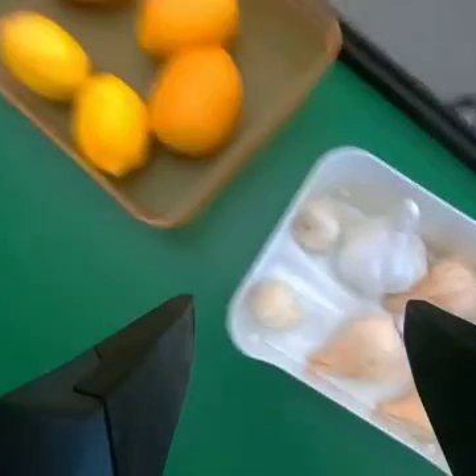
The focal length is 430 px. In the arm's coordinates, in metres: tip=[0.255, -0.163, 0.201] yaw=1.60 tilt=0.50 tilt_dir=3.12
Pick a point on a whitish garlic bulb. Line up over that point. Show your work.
Whitish garlic bulb: pixel (273, 302)
Going straight down, the gripper lands at: (270, 306)
Gap right in the image ≈ 0.001 m
Gap up in the image ≈ 0.003 m
Image right, in the arm's axes = (cos(yaw), sin(yaw)) = (cos(1.60), sin(1.60)) = (-0.029, 1.000)
Image up, in the arm's axes = (-sin(yaw), cos(yaw)) = (-1.000, -0.029)
Move = gap right · image right + gap up · image up = 0.001 · (-0.029, 1.000) + 0.003 · (-1.000, -0.029) = (-0.003, 0.001) m
New position = tip + move = (0.255, -0.163) + (-0.003, 0.001) = (0.252, -0.162) m
Length of the move = √((-0.003)² + 0.001²) = 0.003 m
Already lined up (within 0.02 m)? 0.003 < 0.02, so yes
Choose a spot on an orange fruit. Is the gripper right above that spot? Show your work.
Orange fruit: pixel (197, 93)
Going straight down, the gripper lands at: (270, 306)
Gap right in the image ≈ -0.050 m
Gap up in the image ≈ 0.138 m
Image right, in the arm's axes = (cos(yaw), sin(yaw)) = (cos(1.60), sin(1.60)) = (-0.029, 1.000)
Image up, in the arm's axes = (-sin(yaw), cos(yaw)) = (-1.000, -0.029)
Move = gap right · image right + gap up · image up = -0.050 · (-0.029, 1.000) + 0.138 · (-1.000, -0.029) = (-0.137, -0.054) m
New position = tip + move = (0.255, -0.163) + (-0.137, -0.054) = (0.118, -0.217) m
Length of the move = √((-0.137)² + (-0.054)²) = 0.147 m
Lined up (within 0.02 m)? 0.147 ≥ 0.02, so no
